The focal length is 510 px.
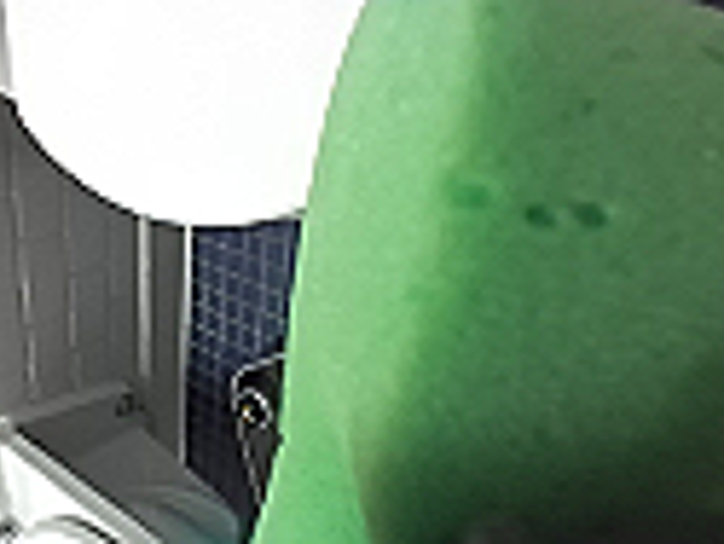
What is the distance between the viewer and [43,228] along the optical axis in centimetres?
85.2

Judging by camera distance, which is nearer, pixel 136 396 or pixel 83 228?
pixel 83 228

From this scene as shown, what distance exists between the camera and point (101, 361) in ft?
3.384

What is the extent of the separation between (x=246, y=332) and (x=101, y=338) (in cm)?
29.2

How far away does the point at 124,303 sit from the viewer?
1037 millimetres

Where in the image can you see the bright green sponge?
(570, 292)

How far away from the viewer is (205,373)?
117.2 centimetres

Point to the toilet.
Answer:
(176,101)

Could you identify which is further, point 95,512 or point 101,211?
point 101,211

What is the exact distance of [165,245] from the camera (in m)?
1.059

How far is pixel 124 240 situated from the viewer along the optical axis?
3.249 feet

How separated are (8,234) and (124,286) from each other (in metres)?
0.252

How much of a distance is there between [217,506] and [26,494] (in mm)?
331

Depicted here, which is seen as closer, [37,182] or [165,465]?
[37,182]

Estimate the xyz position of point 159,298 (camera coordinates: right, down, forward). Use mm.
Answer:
(-443, 57, 1091)

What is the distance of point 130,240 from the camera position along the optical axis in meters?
1.001

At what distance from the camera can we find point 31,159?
0.802 m

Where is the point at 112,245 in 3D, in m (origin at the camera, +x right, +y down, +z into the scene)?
(-0.488, -0.051, 0.974)

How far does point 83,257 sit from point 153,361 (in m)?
0.310
